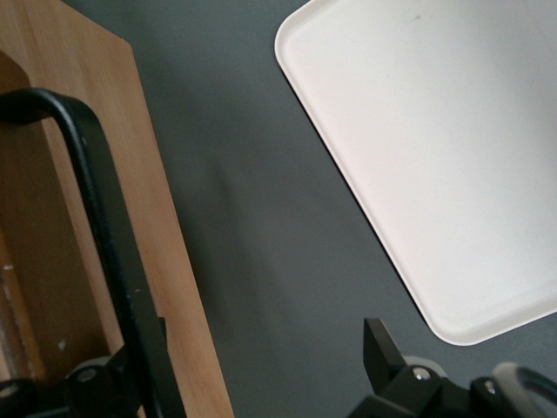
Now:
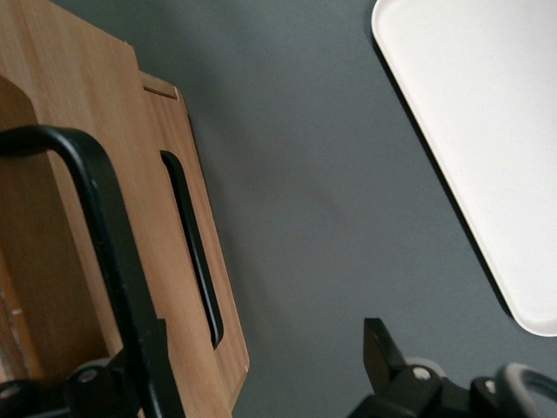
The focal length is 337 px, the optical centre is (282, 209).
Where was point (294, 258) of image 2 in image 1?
[220, 273]
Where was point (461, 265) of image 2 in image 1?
[378, 277]
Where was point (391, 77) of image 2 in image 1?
[298, 99]
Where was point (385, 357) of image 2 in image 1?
on the gripper
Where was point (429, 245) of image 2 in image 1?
[346, 258]
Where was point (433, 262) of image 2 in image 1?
[351, 275]
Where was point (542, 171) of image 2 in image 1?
[446, 184]
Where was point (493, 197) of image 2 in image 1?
[402, 209]
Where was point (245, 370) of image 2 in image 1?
hidden
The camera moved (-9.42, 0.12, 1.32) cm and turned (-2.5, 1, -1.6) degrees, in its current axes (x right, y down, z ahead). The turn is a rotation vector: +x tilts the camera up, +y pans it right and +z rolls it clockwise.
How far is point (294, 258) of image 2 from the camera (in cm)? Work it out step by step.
Same point in image 1: (220, 273)
Lens distortion: small
Without the rotation = (220, 273) rotated by (2.5, -1, 1.6) degrees = (213, 256)
Shift in x = 213 − 294 = -81 px
Pixels from centre = 213 − 282 = -69 px
Depth = (focal length × move right − pixels from centre × move ahead) / shift = (337 × (-9.42) − (-69) × 1.32) / (-81) = (-3174.54 − (-91.08)) / (-81) = -3083.46 / (-81) = 38.1 cm
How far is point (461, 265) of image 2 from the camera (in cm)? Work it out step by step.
Same point in image 1: (378, 277)
Lens distortion: small
Without the rotation = (378, 277) rotated by (2.5, -1, 1.6) degrees = (369, 264)
Shift in x = 369 − 461 = -92 px
Pixels from centre = 369 − 282 = 87 px
Depth = (focal length × move right − pixels from centre × move ahead) / shift = (337 × (-9.42) − 87 × 1.32) / (-92) = (-3174.54 − 114.84) / (-92) = -3289.38 / (-92) = 35.8 cm
